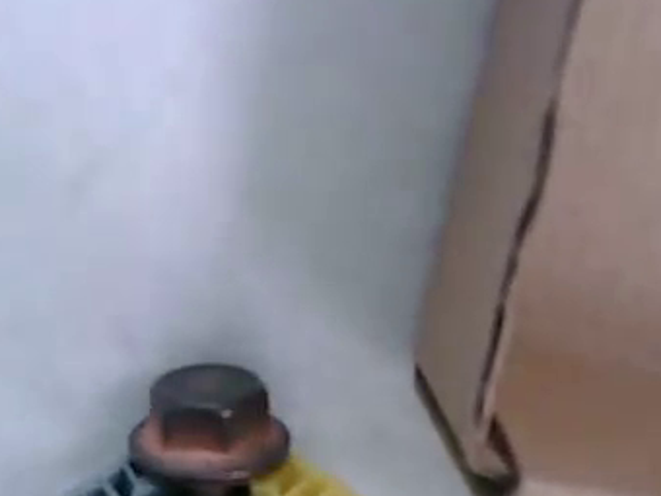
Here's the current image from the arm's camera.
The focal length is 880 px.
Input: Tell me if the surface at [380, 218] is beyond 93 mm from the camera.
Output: yes
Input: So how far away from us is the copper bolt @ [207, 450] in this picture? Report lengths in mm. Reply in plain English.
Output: Approximately 111 mm.
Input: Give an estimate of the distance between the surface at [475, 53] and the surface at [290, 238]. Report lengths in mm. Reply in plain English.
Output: Somewhere around 35 mm.
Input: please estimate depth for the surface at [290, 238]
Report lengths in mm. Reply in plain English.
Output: About 125 mm.
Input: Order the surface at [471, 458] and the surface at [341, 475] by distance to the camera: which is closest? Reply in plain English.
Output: That's the surface at [471, 458].
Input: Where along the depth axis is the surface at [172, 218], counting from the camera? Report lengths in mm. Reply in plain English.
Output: 122 mm from the camera.
